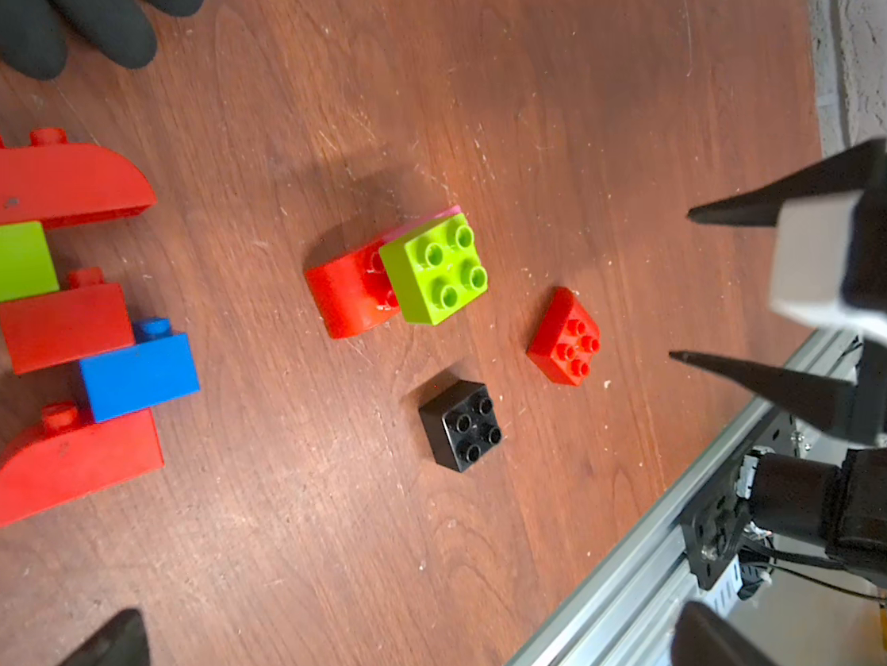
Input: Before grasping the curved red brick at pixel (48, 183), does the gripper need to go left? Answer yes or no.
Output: Yes.
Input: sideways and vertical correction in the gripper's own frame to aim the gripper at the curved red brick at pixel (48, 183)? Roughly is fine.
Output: Left: 0.11 metres, up: 0.05 metres.
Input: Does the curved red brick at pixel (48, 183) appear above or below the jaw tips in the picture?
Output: Above.
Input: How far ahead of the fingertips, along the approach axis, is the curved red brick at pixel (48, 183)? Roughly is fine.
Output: 0.09 metres.
